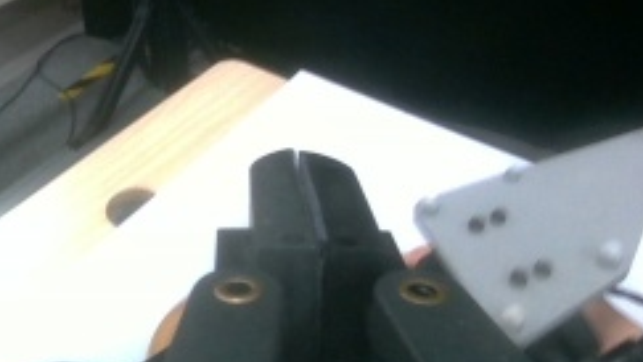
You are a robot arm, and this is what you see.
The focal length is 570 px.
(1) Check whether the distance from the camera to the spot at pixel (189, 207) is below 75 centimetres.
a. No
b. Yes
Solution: b.
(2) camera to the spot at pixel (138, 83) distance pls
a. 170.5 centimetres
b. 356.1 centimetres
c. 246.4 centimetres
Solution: a.
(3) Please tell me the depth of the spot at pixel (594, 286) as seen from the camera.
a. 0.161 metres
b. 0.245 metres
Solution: a.
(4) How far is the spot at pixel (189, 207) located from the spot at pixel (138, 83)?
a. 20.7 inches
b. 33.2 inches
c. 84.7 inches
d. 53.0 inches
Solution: d.
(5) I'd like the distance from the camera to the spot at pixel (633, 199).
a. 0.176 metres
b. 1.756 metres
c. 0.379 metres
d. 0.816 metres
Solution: a.
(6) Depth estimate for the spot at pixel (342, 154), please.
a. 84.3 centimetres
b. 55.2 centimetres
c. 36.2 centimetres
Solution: b.
